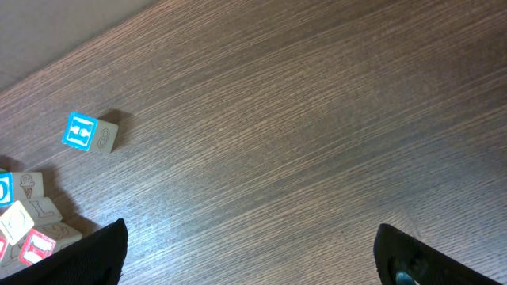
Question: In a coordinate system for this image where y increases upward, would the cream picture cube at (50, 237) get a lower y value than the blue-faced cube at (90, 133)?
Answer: yes

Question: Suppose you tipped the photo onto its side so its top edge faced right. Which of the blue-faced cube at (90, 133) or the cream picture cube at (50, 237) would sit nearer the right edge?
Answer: the blue-faced cube

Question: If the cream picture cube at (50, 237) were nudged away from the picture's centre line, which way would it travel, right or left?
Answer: left

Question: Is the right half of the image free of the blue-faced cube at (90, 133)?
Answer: yes

